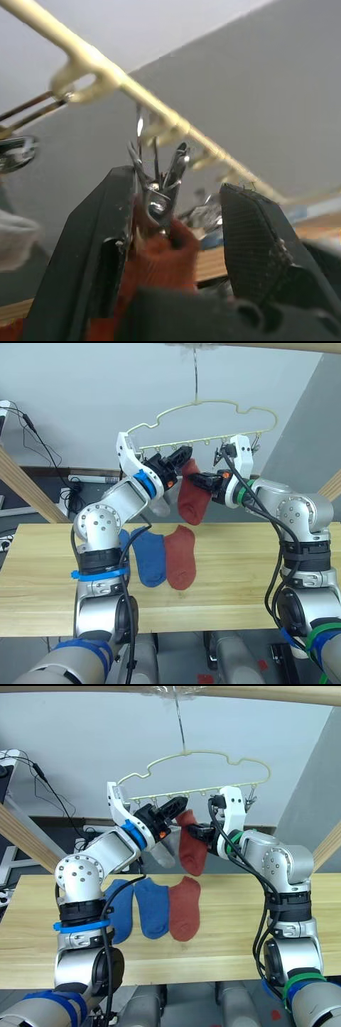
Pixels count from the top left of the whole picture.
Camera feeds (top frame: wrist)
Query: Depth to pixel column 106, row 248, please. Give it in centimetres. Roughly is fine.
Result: ~6 centimetres
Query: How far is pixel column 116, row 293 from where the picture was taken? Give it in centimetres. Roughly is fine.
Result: ~7 centimetres
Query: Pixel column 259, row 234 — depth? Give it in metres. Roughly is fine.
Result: ~0.08 metres
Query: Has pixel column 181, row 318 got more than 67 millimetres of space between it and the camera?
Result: No
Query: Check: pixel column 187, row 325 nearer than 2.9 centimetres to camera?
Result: No
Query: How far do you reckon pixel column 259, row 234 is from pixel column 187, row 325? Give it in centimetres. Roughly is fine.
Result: ~4 centimetres
